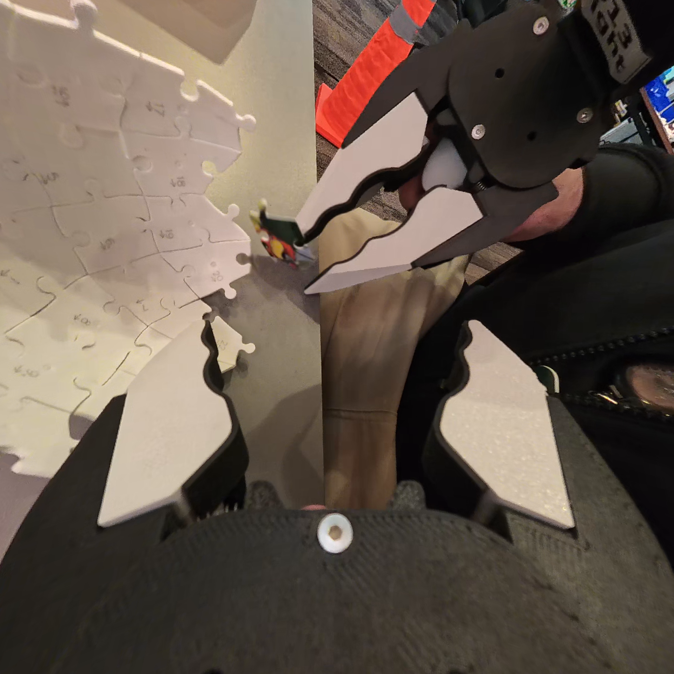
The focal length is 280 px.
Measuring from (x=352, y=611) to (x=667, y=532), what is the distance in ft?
0.521

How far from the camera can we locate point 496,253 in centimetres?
203.0

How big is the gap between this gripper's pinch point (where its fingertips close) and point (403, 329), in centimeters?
10.5

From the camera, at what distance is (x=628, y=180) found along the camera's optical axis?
0.200 meters

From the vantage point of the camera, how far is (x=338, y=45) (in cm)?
156.2

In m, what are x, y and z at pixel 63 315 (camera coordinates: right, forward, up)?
(-0.098, 0.101, 0.008)

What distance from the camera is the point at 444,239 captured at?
0.145 meters

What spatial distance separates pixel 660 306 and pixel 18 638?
23.3 cm

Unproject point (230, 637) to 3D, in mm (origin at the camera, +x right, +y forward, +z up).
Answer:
(-14, 39, -41)

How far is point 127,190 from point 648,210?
328 millimetres

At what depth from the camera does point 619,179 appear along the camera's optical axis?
19.9 cm

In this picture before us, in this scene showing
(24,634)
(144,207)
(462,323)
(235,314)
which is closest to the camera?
(24,634)

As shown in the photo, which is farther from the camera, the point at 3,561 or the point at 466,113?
the point at 466,113

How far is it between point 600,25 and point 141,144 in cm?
16.9

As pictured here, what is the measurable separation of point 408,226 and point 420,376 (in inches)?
4.31

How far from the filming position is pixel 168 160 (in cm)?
10.7

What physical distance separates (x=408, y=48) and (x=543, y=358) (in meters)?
1.442

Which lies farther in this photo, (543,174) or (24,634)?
(543,174)

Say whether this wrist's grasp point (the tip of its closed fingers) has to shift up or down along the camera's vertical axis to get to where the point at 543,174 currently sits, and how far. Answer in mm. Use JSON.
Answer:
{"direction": "up", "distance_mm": 63}

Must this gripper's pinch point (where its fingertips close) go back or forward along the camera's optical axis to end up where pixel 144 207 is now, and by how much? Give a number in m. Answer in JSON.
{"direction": "back", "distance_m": 0.030}

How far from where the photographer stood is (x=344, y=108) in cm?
123.5

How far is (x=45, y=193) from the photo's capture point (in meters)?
0.090

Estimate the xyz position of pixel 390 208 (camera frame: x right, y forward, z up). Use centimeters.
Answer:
(27.2, 144.8, 65.9)

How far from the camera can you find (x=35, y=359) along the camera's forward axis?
0.298 feet

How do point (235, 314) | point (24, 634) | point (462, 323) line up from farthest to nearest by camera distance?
point (462, 323) > point (235, 314) > point (24, 634)

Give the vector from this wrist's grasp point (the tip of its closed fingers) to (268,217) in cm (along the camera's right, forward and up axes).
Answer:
(-3.7, 0.8, 5.3)
